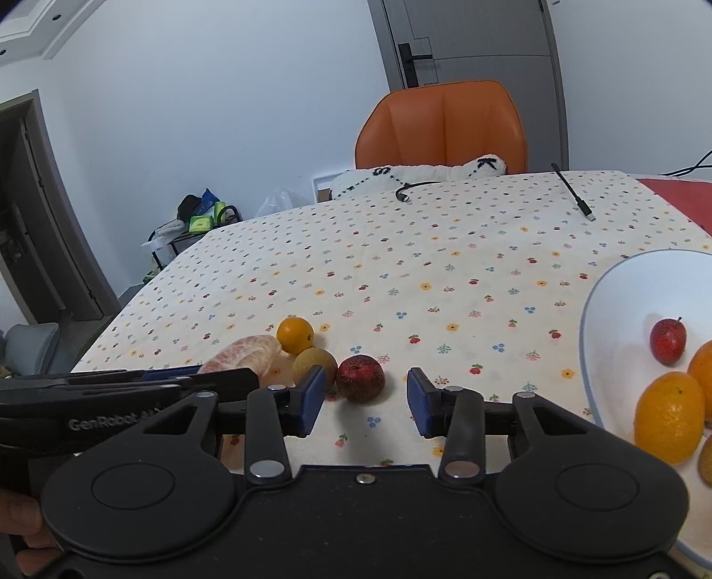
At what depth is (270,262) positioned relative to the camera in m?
0.359

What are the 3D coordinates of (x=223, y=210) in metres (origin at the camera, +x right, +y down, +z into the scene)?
(-0.790, -0.459, 1.685)

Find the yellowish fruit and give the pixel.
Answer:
(311, 363)

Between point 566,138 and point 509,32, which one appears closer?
point 509,32

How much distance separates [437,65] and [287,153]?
891mm

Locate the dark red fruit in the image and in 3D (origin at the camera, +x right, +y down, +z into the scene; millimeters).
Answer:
(360,379), at (-3, 44, 167)

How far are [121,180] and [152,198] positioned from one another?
329 mm

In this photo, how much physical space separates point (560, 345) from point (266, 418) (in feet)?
0.548

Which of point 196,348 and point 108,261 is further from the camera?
point 108,261

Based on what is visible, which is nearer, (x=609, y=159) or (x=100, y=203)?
(x=609, y=159)

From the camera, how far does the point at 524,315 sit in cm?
19.8

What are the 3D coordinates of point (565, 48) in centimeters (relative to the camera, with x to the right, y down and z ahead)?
(93.1, -114.5, 101.8)

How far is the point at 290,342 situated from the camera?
0.680 ft

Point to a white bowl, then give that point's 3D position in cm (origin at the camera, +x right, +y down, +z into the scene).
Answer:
[610,311], at (12.7, 0.9, 13.9)

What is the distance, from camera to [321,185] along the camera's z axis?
1.700 m

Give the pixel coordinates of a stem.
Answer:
[680,319]

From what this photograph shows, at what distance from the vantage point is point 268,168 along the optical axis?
1.671 meters

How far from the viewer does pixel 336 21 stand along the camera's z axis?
119.5 centimetres

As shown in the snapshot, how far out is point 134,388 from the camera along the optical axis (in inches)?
3.72

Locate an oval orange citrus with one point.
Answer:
(670, 419)

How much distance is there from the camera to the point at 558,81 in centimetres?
119.0

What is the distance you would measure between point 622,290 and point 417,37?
160.0cm
